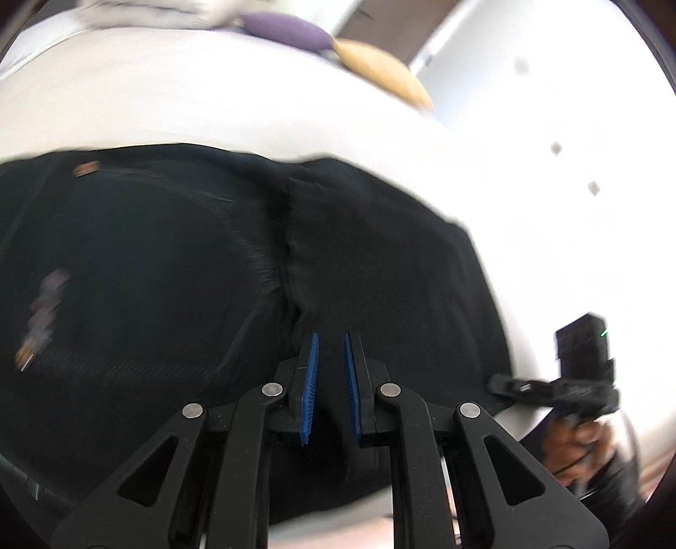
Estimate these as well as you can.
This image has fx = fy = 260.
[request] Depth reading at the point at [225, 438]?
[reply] about 6.1 cm
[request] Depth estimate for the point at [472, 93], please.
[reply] about 176.5 cm
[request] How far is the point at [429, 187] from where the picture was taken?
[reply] about 42.3 cm
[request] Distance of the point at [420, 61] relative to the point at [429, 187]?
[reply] about 359.8 cm
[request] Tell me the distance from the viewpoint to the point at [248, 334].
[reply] about 13.6 cm
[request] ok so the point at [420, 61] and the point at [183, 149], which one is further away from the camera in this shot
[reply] the point at [420, 61]
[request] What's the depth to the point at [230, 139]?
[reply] about 24.7 cm
